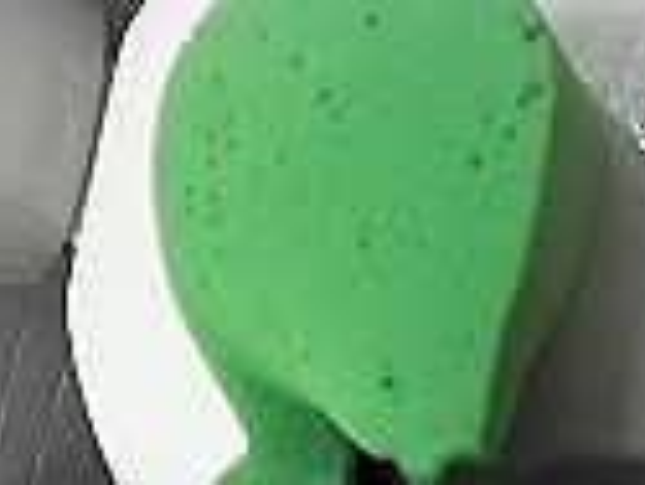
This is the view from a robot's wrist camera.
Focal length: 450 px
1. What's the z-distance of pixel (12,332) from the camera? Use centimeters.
~69.6 centimeters.
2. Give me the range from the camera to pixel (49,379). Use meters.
~0.763 meters.
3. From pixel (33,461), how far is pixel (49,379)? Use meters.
~0.180 meters.
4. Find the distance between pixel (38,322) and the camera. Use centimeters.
~71.4 centimeters.
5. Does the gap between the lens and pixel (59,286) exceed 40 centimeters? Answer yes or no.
Yes.
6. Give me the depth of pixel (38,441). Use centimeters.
~79.9 centimeters.
